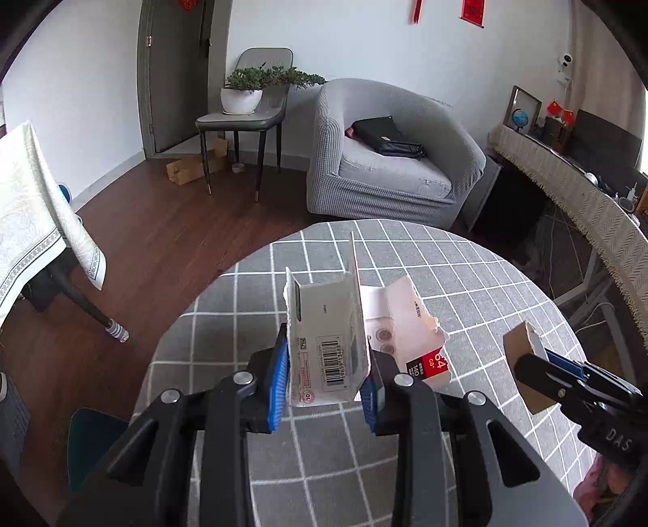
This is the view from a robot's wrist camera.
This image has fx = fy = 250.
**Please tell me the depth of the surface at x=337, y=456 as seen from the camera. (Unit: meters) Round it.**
0.12 meters

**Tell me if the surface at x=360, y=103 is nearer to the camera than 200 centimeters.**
yes

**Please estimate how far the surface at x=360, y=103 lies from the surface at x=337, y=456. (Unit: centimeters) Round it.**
137 centimeters

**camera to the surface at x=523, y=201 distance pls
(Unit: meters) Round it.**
1.08 meters

